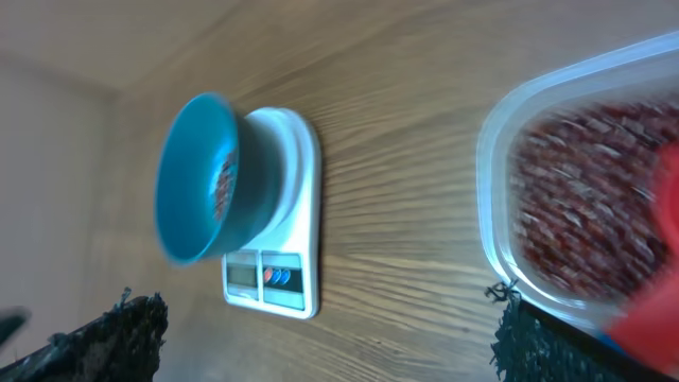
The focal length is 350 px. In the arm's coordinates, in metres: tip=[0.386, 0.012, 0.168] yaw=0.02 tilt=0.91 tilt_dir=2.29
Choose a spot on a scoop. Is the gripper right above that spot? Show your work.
Scoop: at (644, 332)
Spot straight below the gripper: (508, 288)
Error right in the picture ≈ 0.065 m
Error up in the picture ≈ -0.009 m
Picture right, in the arm's axes = (cos(yaw), sin(yaw)) = (cos(0.02), sin(0.02)) = (1.000, 0.020)
Picture up, in the arm's axes = (-sin(yaw), cos(yaw)) = (-0.020, 1.000)
Move = error right * picture right + error up * picture up = 0.065 * (1.000, 0.020) + (-0.009) * (-0.020, 1.000) = (0.065, -0.008) m
New position = tip + move = (0.386, 0.012) + (0.065, -0.008) = (0.451, 0.004) m
Distance to move = sqrt(0.065^2 + (-0.008)^2) = 0.065 m
Lined up (within 0.02 m)? 0.065 >= 0.02, so no
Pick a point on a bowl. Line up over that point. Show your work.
Bowl: at (202, 233)
Spot straight below the gripper: (508, 288)
Error right in the picture ≈ -0.298 m
Error up in the picture ≈ 0.049 m
Picture right, in the arm's axes = (cos(yaw), sin(yaw)) = (cos(0.02), sin(0.02)) = (1.000, 0.020)
Picture up, in the arm's axes = (-sin(yaw), cos(yaw)) = (-0.020, 1.000)
Move = error right * picture right + error up * picture up = -0.298 * (1.000, 0.020) + 0.049 * (-0.020, 1.000) = (-0.299, 0.043) m
New position = tip + move = (0.386, 0.012) + (-0.299, 0.043) = (0.087, 0.055) m
Distance to move = sqrt((-0.299)^2 + 0.043^2) = 0.302 m
Lined up before the move (within 0.02 m)? 0.302 >= 0.02, so no
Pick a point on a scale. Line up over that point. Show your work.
Scale: at (270, 270)
Spot straight below the gripper: (508, 288)
Error right in the picture ≈ -0.230 m
Error up in the picture ≈ 0.011 m
Picture right, in the arm's axes = (cos(yaw), sin(yaw)) = (cos(0.02), sin(0.02)) = (1.000, 0.020)
Picture up, in the arm's axes = (-sin(yaw), cos(yaw)) = (-0.020, 1.000)
Move = error right * picture right + error up * picture up = -0.230 * (1.000, 0.020) + 0.011 * (-0.020, 1.000) = (-0.230, 0.006) m
New position = tip + move = (0.386, 0.012) + (-0.230, 0.006) = (0.156, 0.018) m
Distance to move = sqrt((-0.230)^2 + 0.006^2) = 0.230 m
Lined up before the move (within 0.02 m)? 0.230 >= 0.02, so no
